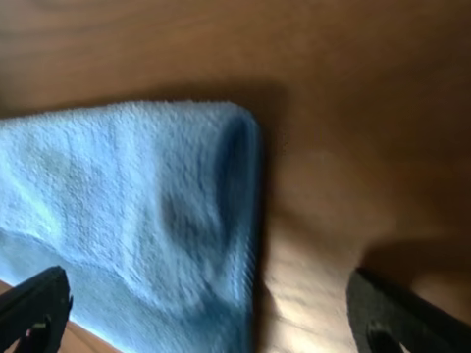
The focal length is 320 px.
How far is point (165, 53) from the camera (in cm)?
14.0
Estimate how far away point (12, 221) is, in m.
0.214
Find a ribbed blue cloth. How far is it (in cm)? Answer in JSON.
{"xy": [111, 190], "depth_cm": 14.8}
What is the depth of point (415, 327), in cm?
6.5
